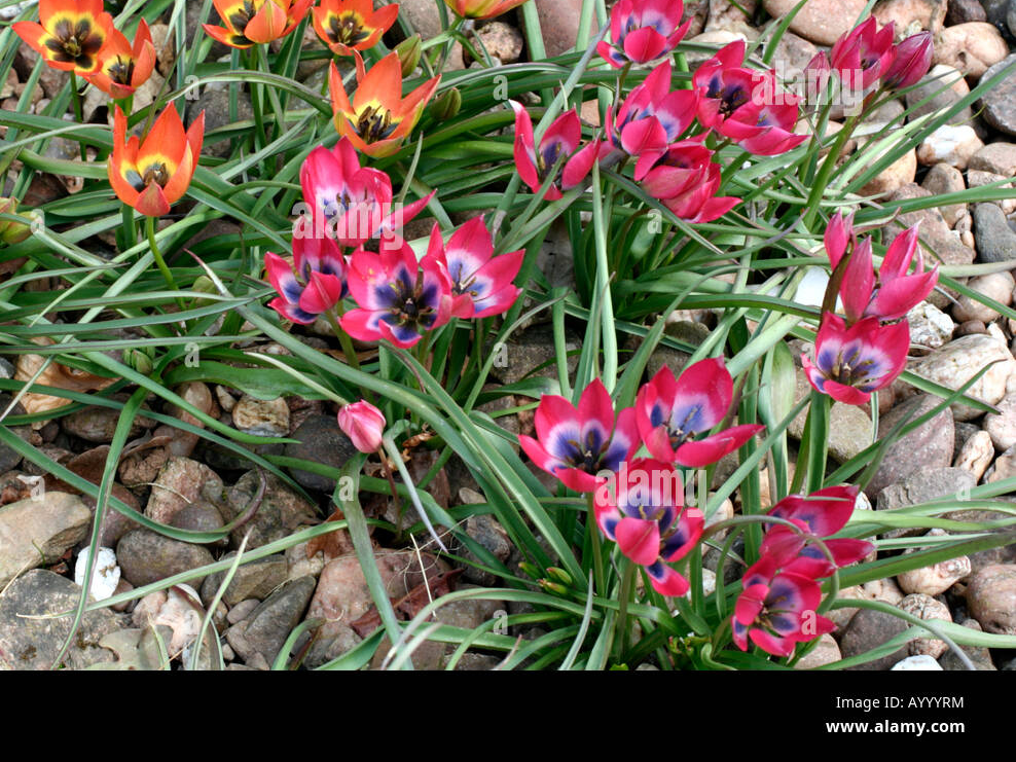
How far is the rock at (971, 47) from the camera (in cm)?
160.3
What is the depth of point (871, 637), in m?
1.34
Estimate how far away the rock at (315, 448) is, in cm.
141.7
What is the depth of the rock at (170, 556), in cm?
137.8
